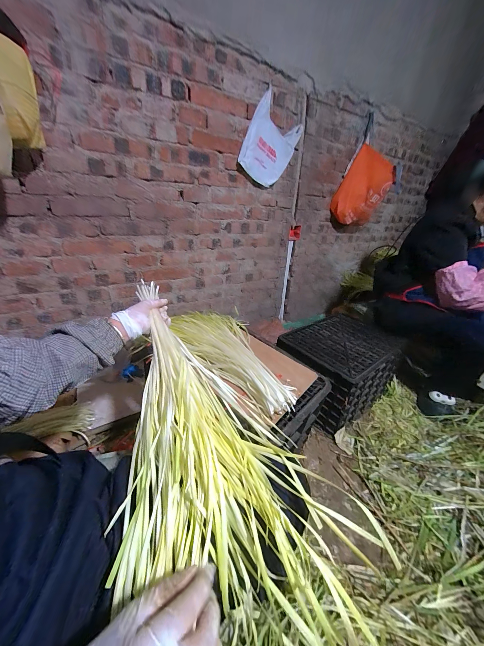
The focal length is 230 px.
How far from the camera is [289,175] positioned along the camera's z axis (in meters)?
1.260

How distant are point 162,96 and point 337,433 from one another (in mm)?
1361

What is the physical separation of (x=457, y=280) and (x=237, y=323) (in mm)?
836

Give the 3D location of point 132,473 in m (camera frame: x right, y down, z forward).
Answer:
(-0.167, 0.231, 0.356)

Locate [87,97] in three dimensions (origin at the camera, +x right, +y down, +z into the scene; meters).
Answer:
(-0.468, -0.681, 0.710)

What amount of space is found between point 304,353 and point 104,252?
2.849 feet

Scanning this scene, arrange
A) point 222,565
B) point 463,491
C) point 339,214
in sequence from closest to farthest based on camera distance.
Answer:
point 222,565 < point 463,491 < point 339,214

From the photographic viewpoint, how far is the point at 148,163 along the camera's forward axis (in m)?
0.870

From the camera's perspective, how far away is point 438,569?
1.819 feet

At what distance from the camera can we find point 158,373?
474mm

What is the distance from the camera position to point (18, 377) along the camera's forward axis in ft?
1.004

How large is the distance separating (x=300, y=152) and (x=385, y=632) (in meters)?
1.726

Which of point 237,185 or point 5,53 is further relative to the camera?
point 237,185

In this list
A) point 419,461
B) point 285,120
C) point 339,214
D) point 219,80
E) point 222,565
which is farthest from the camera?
point 339,214

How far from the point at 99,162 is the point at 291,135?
92.2cm

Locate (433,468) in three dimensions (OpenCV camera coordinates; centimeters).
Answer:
(60.1, 45.8, 73.7)

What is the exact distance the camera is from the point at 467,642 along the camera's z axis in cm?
45.6

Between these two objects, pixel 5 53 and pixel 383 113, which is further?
pixel 383 113

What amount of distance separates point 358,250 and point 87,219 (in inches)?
70.41

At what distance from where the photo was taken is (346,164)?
1499 mm

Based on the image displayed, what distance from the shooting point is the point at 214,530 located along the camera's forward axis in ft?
0.978

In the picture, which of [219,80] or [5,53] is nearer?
[5,53]

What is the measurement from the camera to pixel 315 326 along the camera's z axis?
3.571 ft
